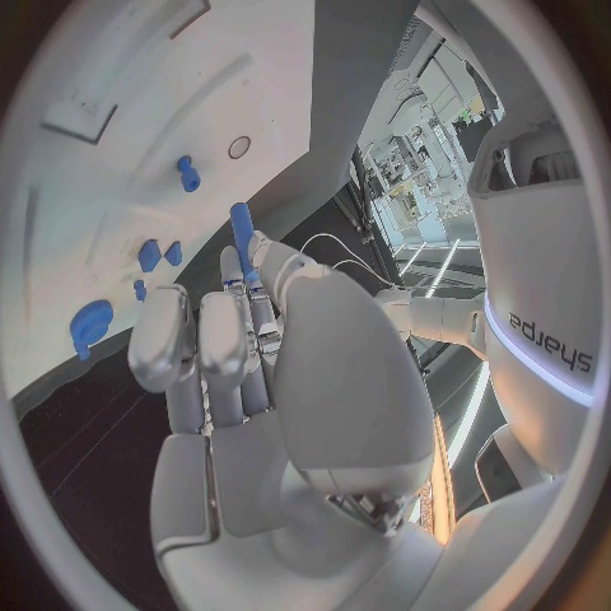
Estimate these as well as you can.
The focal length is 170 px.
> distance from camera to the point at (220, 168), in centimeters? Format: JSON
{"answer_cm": 13.3}
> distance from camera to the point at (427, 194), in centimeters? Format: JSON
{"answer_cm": 238.0}
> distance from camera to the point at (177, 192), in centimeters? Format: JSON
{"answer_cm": 11.4}
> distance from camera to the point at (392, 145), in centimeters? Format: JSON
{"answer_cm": 246.1}
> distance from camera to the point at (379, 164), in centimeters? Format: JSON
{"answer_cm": 268.8}
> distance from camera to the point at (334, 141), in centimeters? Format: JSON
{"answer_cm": 23.5}
